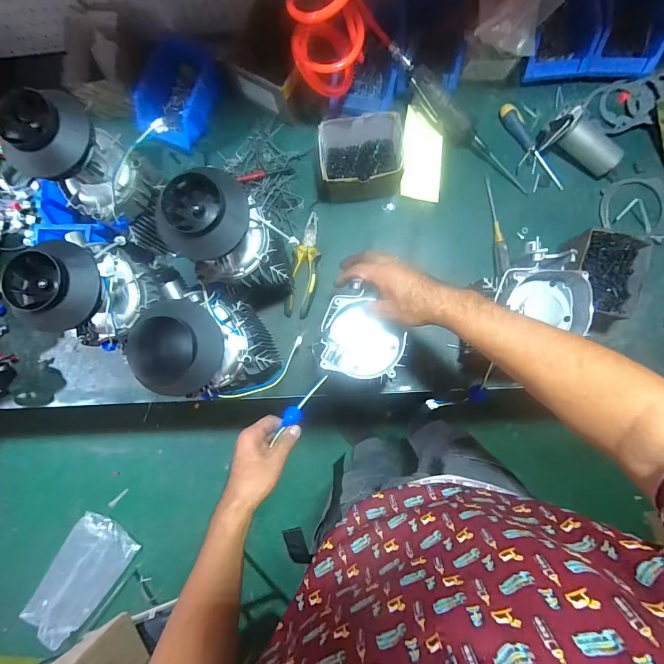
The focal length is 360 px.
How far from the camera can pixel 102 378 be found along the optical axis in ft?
2.411

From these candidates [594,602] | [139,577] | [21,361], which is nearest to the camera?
[594,602]

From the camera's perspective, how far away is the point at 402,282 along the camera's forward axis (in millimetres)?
446

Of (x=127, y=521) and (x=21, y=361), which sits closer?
(x=21, y=361)

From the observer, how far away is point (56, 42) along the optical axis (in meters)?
0.746

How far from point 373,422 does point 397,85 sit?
1.116 meters

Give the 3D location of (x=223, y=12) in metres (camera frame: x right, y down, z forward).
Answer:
(-0.201, -0.593, 0.672)

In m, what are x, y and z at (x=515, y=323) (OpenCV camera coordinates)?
(0.190, -0.009, 0.376)

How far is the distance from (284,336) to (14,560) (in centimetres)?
179.1

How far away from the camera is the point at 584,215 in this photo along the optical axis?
677mm

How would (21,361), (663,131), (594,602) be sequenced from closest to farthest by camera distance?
(594,602)
(663,131)
(21,361)

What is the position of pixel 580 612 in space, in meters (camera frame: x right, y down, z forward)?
(0.129, 0.146, 0.188)

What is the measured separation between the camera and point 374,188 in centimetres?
70.2

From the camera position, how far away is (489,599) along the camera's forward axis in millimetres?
214

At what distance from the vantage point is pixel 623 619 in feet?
0.578

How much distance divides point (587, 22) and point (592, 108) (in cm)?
13.9

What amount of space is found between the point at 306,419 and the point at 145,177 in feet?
3.597

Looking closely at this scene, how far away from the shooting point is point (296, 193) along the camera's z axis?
71.8 cm

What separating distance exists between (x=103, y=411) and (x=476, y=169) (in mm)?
1483

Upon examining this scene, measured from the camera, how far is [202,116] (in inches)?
28.05

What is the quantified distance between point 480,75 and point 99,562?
195.3 cm

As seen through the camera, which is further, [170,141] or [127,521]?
[127,521]

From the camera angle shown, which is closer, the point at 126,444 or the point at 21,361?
the point at 21,361
